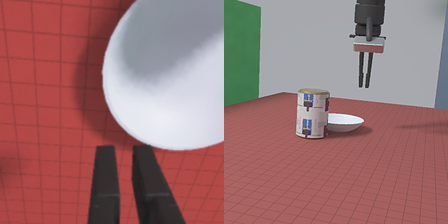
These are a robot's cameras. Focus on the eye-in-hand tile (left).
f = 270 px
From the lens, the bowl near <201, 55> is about 21.8 cm away.
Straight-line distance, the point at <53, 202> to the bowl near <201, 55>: 21.8 cm.
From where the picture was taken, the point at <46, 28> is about 20.5 cm away.
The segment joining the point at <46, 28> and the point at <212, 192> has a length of 24.3 cm.
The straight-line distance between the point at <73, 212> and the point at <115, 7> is 22.9 cm.
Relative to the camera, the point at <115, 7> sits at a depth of 20.1 cm.
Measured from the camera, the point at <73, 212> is 30.9 cm away.
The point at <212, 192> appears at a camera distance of 30.2 cm.
